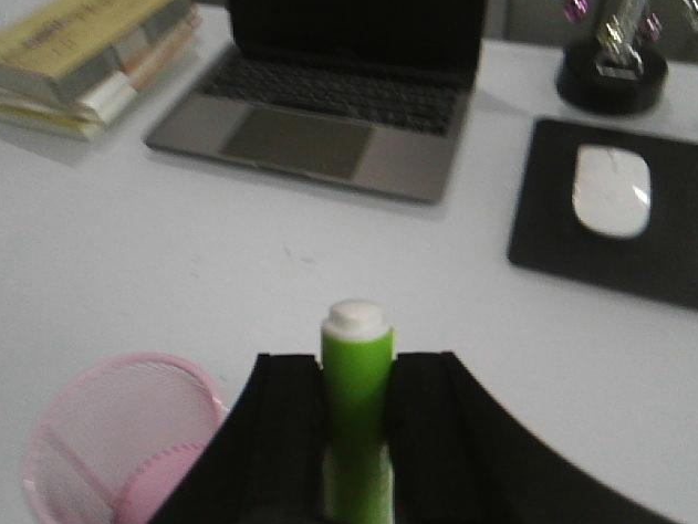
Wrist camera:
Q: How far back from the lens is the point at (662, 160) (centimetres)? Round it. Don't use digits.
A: fifty-one centimetres
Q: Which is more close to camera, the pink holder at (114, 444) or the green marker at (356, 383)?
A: the green marker
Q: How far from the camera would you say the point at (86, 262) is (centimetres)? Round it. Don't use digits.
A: forty-five centimetres
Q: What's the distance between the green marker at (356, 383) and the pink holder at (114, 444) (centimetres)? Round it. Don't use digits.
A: twenty-three centimetres
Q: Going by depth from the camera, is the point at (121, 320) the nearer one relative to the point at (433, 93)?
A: yes
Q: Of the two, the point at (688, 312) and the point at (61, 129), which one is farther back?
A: the point at (61, 129)
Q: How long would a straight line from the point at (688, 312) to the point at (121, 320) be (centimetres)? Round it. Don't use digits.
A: forty-two centimetres
